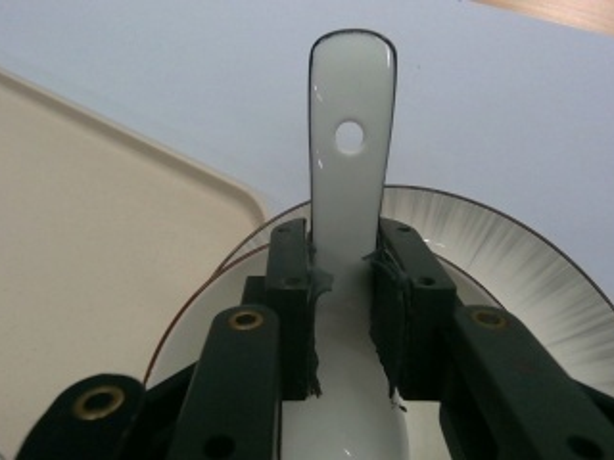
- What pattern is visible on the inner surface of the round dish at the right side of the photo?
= It has fine grey streaks radiating towards its rim.
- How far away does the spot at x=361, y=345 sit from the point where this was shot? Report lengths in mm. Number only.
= 106
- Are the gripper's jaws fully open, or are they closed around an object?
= The gripper's jaws are closed around a white utensil.
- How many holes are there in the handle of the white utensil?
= There is one hole in the handle.
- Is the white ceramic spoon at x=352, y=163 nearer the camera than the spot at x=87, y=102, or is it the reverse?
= white ceramic spoon at x=352, y=163
